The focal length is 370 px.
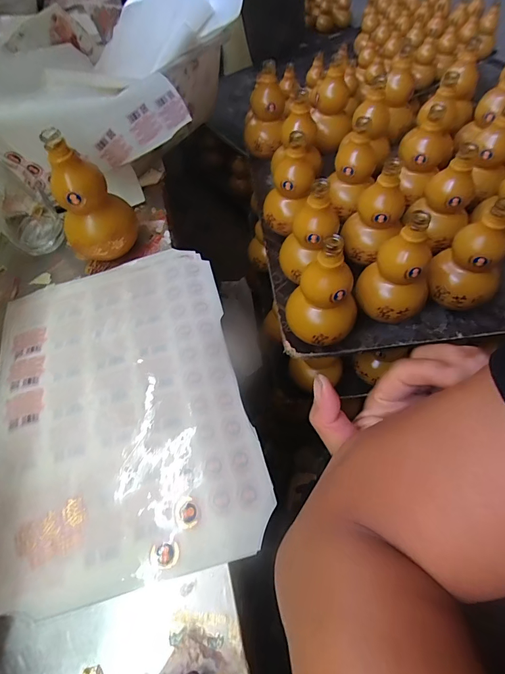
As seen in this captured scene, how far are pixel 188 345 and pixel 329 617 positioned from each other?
0.355m

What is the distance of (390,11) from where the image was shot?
60.90 inches

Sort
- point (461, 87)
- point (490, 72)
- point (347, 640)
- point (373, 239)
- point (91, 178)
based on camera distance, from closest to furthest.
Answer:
point (347, 640) < point (91, 178) < point (373, 239) < point (461, 87) < point (490, 72)

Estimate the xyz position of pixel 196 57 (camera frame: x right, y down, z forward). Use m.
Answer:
(-0.094, -0.468, 0.630)

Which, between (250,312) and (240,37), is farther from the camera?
(240,37)

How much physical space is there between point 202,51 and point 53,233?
0.385 m

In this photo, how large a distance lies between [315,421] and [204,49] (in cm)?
65.4

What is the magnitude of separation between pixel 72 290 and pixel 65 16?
2.126ft

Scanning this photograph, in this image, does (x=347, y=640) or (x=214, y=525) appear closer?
(x=347, y=640)

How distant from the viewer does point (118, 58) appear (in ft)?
2.470

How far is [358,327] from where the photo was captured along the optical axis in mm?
593

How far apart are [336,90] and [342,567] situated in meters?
0.850

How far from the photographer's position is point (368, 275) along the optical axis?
22.40 inches

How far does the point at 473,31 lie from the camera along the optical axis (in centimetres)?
139.0

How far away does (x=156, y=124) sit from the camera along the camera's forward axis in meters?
0.559

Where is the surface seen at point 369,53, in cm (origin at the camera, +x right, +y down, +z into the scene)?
(40.6, -98.6, 132.3)

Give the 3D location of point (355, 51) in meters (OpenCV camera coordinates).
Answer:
(0.389, -1.083, 1.439)

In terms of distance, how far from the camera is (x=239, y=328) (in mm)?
1158

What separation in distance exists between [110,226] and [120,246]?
0.030m

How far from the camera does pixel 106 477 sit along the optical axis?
38.3 cm

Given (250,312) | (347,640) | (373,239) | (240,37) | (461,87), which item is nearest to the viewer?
(347,640)

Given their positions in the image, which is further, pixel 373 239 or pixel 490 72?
pixel 490 72

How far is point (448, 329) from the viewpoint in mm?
583
